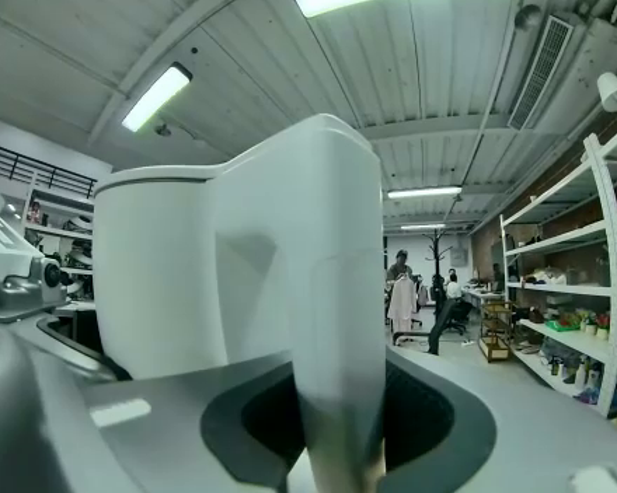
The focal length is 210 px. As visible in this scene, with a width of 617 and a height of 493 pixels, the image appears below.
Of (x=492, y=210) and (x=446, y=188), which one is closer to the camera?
(x=446, y=188)

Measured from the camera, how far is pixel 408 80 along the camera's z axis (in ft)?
5.080

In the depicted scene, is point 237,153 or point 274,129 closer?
point 274,129

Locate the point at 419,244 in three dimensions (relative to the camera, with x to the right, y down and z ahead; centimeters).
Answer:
(253.3, -5.1, 440.5)

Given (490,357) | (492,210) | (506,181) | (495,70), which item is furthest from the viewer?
(492,210)

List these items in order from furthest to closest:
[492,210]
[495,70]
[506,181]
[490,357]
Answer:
[492,210] → [506,181] → [490,357] → [495,70]

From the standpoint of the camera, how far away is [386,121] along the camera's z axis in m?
2.179

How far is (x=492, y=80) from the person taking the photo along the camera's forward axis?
1.195 meters

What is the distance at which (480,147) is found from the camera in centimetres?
221.3

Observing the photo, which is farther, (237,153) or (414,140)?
(237,153)

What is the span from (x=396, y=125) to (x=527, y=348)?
3.169 meters

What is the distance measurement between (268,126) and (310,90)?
817 mm

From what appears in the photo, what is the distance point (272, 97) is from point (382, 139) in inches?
51.49

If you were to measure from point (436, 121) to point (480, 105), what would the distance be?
0.522m

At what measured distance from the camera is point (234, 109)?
2.244 metres

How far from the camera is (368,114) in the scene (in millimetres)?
2122

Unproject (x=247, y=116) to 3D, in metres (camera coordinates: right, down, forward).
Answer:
(-0.785, -1.547, 2.365)

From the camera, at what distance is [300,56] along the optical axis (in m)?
1.511

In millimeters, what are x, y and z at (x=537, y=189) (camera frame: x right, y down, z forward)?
(3392, -898, 1999)

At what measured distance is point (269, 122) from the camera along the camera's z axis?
2.453 meters

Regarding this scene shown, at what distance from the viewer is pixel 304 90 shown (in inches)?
75.09

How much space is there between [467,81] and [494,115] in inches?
24.90

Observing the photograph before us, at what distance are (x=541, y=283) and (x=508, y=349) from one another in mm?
1060
